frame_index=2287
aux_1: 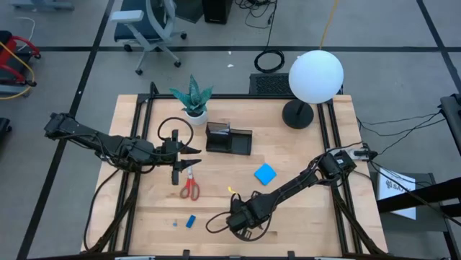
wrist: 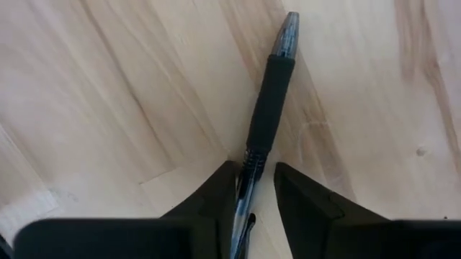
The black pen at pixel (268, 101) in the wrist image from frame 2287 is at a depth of 7.0 cm.
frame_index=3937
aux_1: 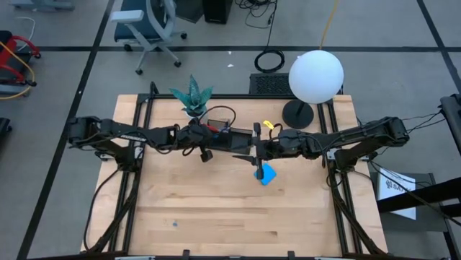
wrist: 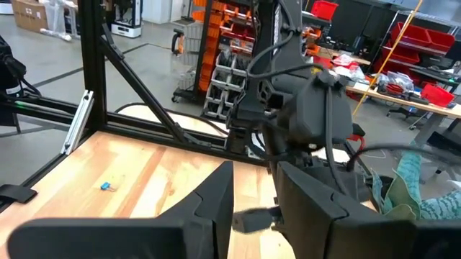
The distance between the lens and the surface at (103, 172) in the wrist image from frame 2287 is 8.2 cm.
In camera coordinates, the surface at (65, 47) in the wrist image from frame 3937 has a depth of 353.6 cm.
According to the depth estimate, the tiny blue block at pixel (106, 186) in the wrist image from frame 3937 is 44.0 cm from the camera.
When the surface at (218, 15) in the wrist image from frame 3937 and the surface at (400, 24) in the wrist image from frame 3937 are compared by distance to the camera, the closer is the surface at (218, 15) in the wrist image from frame 3937.
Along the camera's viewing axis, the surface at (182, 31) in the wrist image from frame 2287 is 6.8 cm out.
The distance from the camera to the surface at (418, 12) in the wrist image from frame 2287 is 6.8 cm.
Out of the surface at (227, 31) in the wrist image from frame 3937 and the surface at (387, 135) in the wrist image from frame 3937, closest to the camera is the surface at (227, 31) in the wrist image from frame 3937.
